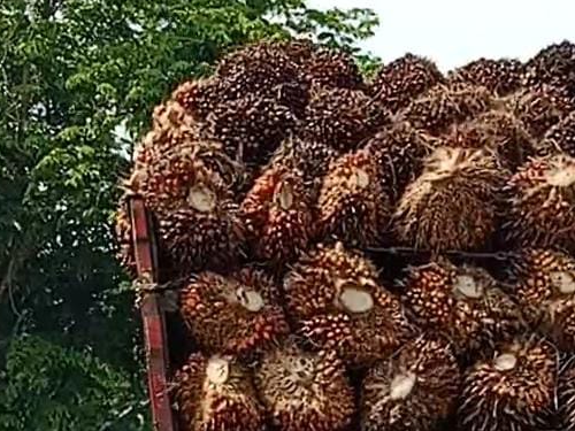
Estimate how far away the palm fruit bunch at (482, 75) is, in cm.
846.1
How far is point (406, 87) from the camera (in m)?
8.30
